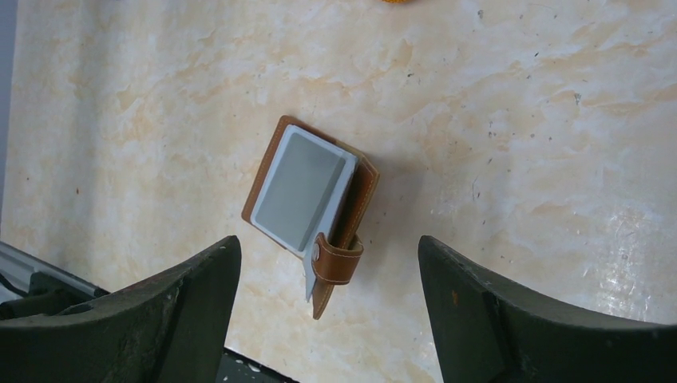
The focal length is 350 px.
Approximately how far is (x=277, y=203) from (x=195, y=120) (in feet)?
0.48

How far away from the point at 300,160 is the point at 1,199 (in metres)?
0.62

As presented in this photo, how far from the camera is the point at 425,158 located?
0.25 metres

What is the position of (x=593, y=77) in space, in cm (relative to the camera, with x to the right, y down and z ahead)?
(15.2, -6.9, 20.4)

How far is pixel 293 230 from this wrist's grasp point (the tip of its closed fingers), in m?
0.14

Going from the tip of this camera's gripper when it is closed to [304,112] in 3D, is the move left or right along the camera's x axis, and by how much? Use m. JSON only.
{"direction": "left", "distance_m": 0.026}

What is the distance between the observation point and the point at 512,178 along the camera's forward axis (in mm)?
223

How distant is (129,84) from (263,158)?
9.48 inches

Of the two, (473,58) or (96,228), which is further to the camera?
(96,228)

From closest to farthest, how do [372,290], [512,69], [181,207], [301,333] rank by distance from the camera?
[512,69]
[372,290]
[301,333]
[181,207]

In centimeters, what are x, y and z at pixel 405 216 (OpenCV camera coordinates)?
(4.9, 1.7, 25.6)

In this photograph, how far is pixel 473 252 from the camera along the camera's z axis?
23.4 centimetres

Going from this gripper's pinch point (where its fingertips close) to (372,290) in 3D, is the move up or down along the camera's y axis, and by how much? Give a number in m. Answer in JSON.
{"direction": "down", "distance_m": 0.054}

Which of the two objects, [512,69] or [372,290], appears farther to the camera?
[372,290]

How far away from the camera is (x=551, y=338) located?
0.06 m

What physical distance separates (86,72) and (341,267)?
19.05 inches

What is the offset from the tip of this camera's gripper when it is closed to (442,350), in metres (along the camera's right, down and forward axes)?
(0.039, 0.033, -0.033)

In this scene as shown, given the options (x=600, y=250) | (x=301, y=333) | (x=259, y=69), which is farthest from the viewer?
(x=259, y=69)

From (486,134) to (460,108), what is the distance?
26 mm

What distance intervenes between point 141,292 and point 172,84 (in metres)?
0.36

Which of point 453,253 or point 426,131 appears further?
point 426,131

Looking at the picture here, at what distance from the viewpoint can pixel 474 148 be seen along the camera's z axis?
23.4 cm

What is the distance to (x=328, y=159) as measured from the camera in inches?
10.79

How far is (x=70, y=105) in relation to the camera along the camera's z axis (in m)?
0.48

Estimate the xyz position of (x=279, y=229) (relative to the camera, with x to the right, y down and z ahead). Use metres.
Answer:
(-0.051, 0.030, 0.295)

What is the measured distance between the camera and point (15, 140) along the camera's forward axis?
56.1 cm

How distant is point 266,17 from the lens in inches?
12.62
